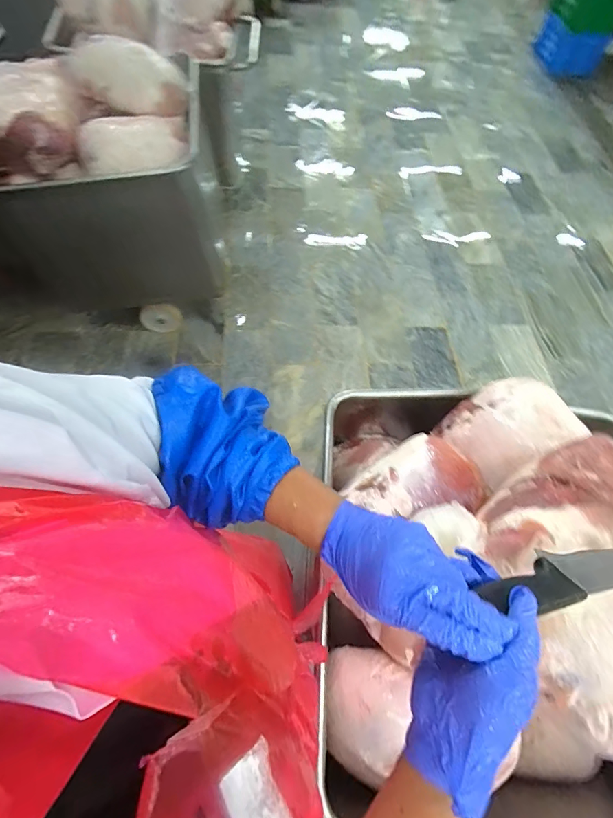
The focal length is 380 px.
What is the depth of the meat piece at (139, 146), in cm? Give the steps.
Edges: (77, 147), (188, 138)
Real size ≈ 31.3 cm
Size in the image = √((188 − 77)² + (147 − 138)²) = 111 px
Depth = focal length × real size / size in the image = 380 × 31.3 / 111 = 107.2 cm
